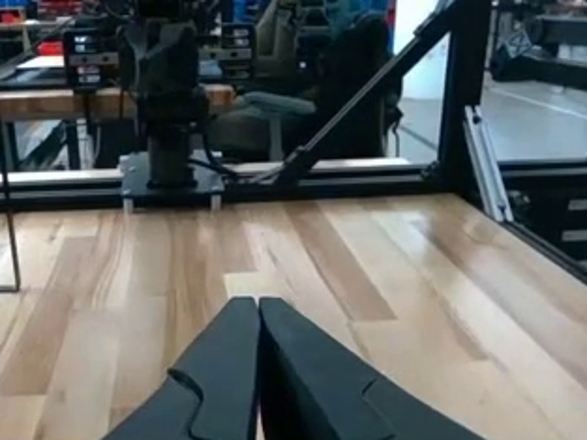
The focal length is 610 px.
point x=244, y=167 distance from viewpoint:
852 mm.
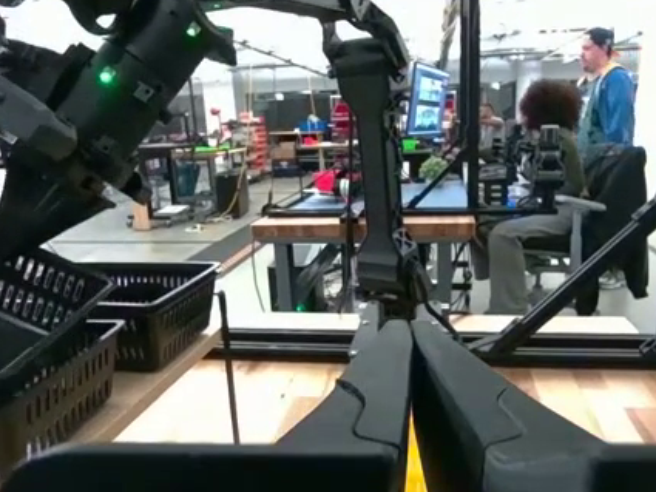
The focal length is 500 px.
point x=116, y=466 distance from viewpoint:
34 mm.
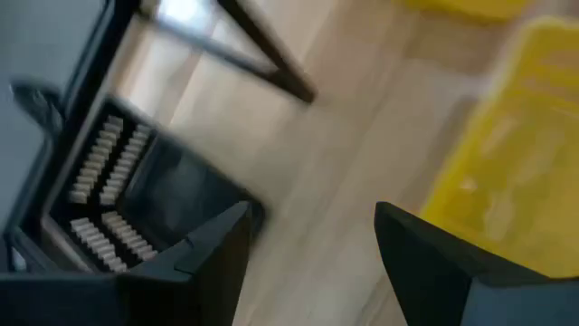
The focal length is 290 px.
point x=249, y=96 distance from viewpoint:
244 mm.
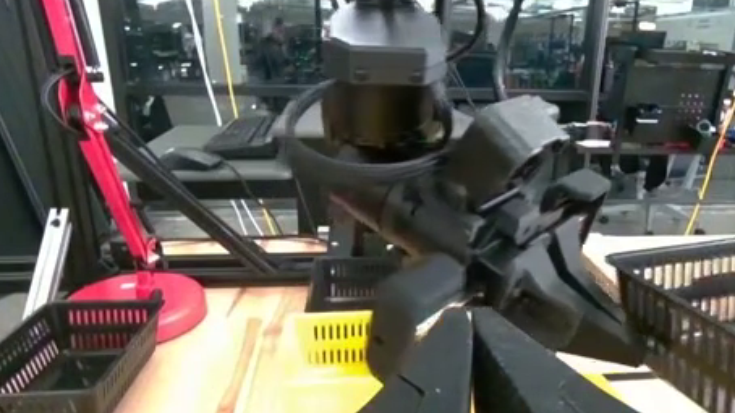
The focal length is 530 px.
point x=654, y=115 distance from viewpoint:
2314 mm.
